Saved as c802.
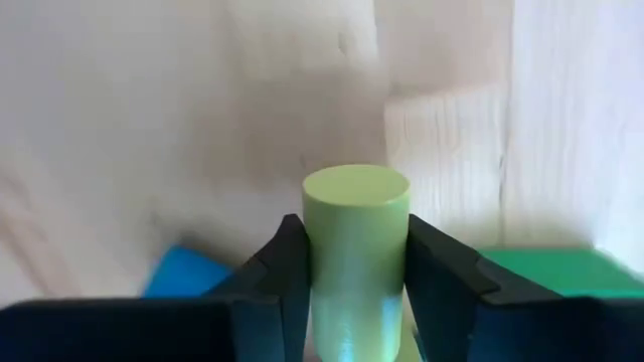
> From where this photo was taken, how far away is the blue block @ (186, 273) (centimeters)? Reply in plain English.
From the look of it, the blue block @ (186, 273) is 12.0 centimetres from the camera.
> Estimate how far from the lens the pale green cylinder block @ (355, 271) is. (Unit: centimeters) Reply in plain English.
The depth of the pale green cylinder block @ (355, 271) is 8.7 centimetres.
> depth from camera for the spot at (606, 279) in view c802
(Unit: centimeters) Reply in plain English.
The depth of the spot at (606, 279) in view c802 is 13.1 centimetres.
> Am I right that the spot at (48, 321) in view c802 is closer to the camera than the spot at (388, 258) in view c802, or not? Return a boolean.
True
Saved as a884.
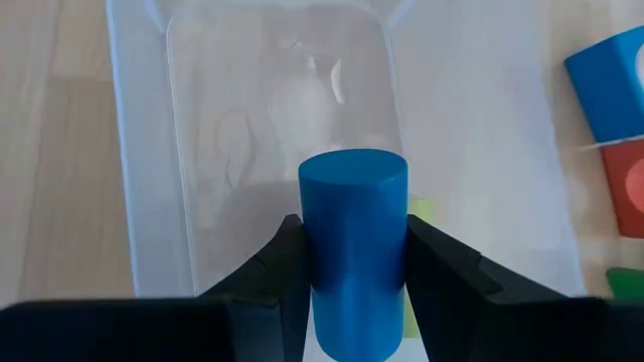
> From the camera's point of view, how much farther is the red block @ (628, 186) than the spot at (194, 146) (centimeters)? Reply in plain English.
Subtracting the depth of the spot at (194, 146) from that of the red block @ (628, 186) gives 4.1 centimetres.
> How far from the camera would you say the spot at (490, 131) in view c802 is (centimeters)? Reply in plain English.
The spot at (490, 131) in view c802 lies at roughly 12.6 centimetres from the camera.
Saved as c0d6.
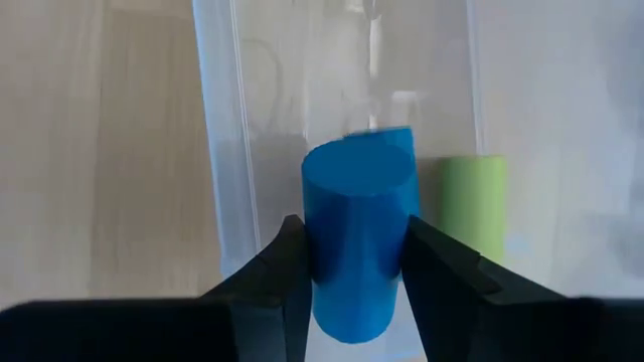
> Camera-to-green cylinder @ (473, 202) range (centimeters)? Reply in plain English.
Along the camera's viewing axis, the green cylinder @ (473, 202) is 14.2 centimetres out.
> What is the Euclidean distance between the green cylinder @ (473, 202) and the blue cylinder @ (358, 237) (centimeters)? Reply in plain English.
The blue cylinder @ (358, 237) lies at a distance from the green cylinder @ (473, 202) of about 8.4 centimetres.
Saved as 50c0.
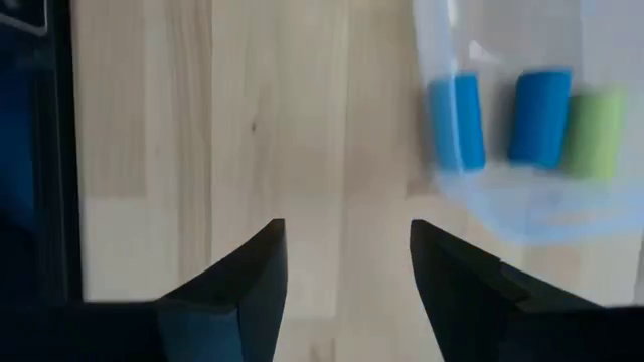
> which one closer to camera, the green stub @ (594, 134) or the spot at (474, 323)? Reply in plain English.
In the comparison between the green stub @ (594, 134) and the spot at (474, 323), the closer to the camera is the spot at (474, 323).
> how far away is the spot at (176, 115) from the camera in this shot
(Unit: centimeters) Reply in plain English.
The camera is separated from the spot at (176, 115) by 22.9 centimetres.
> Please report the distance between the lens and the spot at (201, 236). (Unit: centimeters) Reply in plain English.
The distance between the lens and the spot at (201, 236) is 24.0 centimetres.
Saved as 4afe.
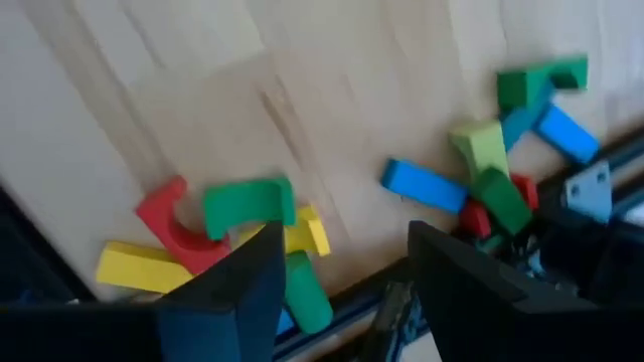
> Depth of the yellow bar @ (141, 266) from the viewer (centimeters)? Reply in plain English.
From the look of it, the yellow bar @ (141, 266) is 23.0 centimetres from the camera.
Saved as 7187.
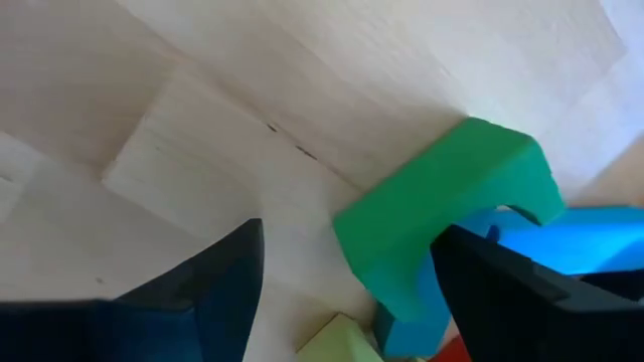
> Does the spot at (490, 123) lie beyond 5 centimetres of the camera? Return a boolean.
True
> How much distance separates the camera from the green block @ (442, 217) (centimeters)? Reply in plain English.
Relative to the camera, the green block @ (442, 217) sits at a depth of 9.1 centimetres.
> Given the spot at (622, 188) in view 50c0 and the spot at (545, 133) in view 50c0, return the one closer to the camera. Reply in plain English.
Depth-wise, of the spot at (622, 188) in view 50c0 and the spot at (545, 133) in view 50c0, the nearer is the spot at (545, 133) in view 50c0.
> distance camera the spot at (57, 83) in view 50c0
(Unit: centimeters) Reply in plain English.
The distance from the camera to the spot at (57, 83) in view 50c0 comes out to 21.8 centimetres.
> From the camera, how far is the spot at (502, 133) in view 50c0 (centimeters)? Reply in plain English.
Seen from the camera, the spot at (502, 133) in view 50c0 lies at a depth of 23.8 centimetres.
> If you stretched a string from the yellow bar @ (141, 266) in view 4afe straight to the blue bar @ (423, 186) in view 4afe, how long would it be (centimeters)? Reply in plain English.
Between the yellow bar @ (141, 266) in view 4afe and the blue bar @ (423, 186) in view 4afe, the distance is 22.0 centimetres.
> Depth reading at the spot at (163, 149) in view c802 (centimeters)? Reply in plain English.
The estimated depth of the spot at (163, 149) in view c802 from the camera is 12.3 centimetres.
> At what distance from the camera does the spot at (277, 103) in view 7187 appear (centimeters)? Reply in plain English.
The camera is separated from the spot at (277, 103) in view 7187 by 10.0 centimetres.
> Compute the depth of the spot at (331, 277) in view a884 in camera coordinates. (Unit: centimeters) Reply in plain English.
Along the camera's viewing axis, the spot at (331, 277) in view a884 is 9.0 centimetres out.
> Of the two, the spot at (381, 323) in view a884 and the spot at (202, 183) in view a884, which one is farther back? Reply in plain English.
Of the two, the spot at (381, 323) in view a884 and the spot at (202, 183) in view a884, the farther is the spot at (202, 183) in view a884.
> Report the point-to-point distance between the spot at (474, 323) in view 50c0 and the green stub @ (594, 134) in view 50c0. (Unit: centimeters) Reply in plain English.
The Euclidean distance from the spot at (474, 323) in view 50c0 to the green stub @ (594, 134) in view 50c0 measures 21.7 centimetres.
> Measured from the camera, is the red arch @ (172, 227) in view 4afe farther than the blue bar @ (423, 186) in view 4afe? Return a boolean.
False
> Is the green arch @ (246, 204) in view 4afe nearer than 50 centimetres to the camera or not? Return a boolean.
True
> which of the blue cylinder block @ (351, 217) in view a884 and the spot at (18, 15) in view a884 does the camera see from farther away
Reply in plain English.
Between the blue cylinder block @ (351, 217) in view a884 and the spot at (18, 15) in view a884, the one lying at greater depth is the spot at (18, 15) in view a884.
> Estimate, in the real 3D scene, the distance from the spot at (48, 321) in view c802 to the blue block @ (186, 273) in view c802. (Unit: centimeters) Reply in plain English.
Taking depth into account, the spot at (48, 321) in view c802 and the blue block @ (186, 273) in view c802 are 8.8 centimetres apart.
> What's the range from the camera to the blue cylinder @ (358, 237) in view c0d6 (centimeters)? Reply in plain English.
The blue cylinder @ (358, 237) in view c0d6 is at a depth of 8.0 centimetres.
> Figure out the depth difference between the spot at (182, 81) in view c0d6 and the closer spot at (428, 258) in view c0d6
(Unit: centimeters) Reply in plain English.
The spot at (182, 81) in view c0d6 is more remote from the camera than the spot at (428, 258) in view c0d6 by 6.7 centimetres.
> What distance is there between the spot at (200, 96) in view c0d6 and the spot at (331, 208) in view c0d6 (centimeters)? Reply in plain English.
The spot at (200, 96) in view c0d6 and the spot at (331, 208) in view c0d6 are 10.1 centimetres apart.
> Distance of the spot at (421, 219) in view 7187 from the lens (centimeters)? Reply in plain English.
Seen from the camera, the spot at (421, 219) in view 7187 lies at a depth of 9.2 centimetres.
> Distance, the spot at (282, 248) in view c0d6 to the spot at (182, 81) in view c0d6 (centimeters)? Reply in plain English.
Straight-line distance, the spot at (282, 248) in view c0d6 to the spot at (182, 81) in view c0d6: 10.4 centimetres.
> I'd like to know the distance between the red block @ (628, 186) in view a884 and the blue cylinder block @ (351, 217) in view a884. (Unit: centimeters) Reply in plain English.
The distance of the red block @ (628, 186) in view a884 from the blue cylinder block @ (351, 217) in view a884 is about 21.7 centimetres.
